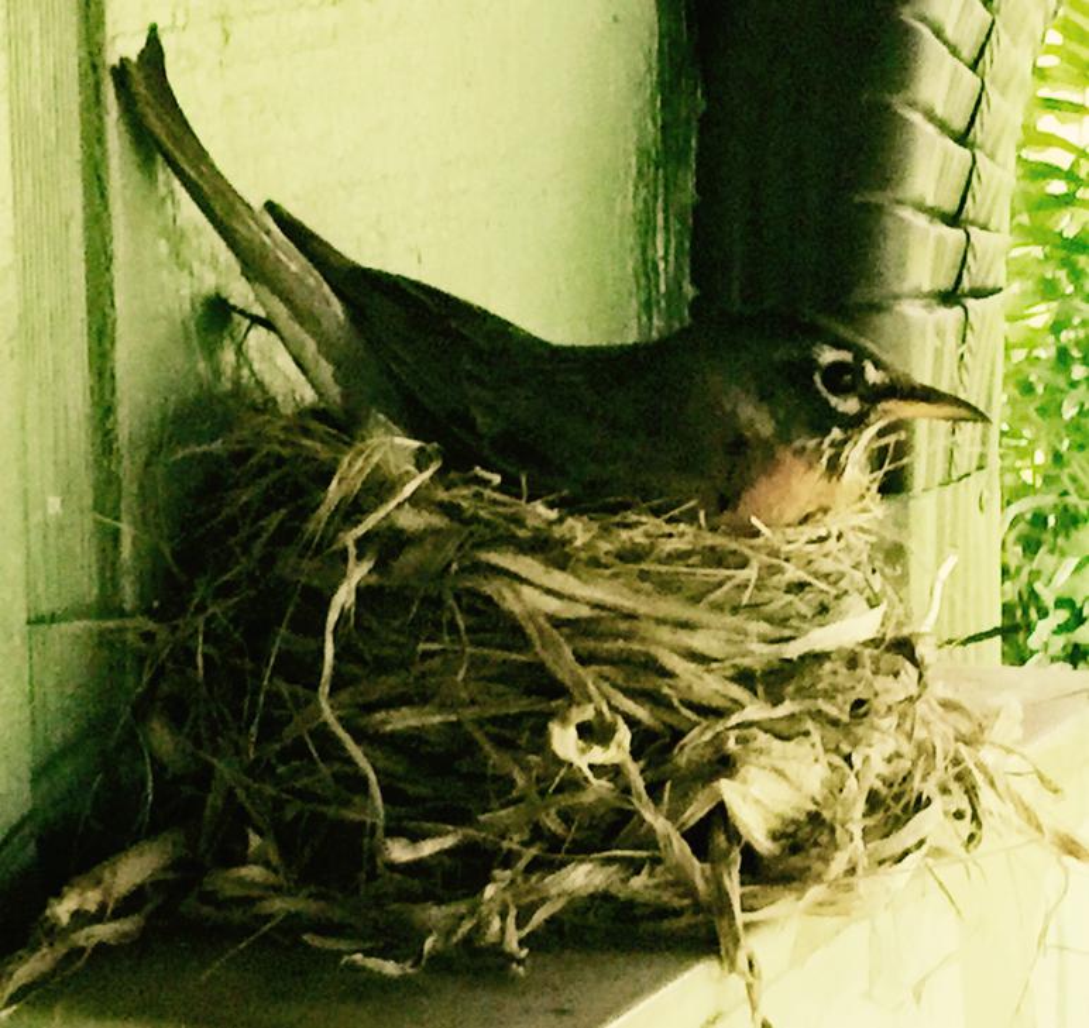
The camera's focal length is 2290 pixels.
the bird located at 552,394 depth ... 21.7 inches
